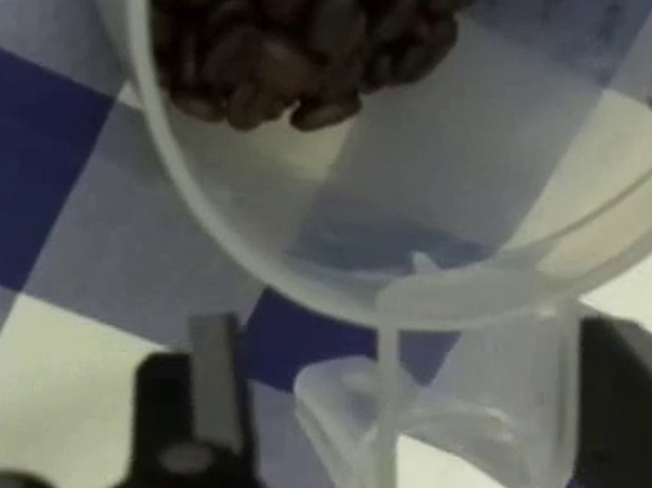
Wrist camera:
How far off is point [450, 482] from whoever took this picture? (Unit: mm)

275 mm

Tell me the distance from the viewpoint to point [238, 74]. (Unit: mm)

204 mm

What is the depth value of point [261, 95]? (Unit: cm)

21 cm

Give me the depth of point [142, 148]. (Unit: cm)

23 cm

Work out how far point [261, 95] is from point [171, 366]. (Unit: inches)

3 in

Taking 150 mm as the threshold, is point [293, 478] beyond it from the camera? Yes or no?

Yes

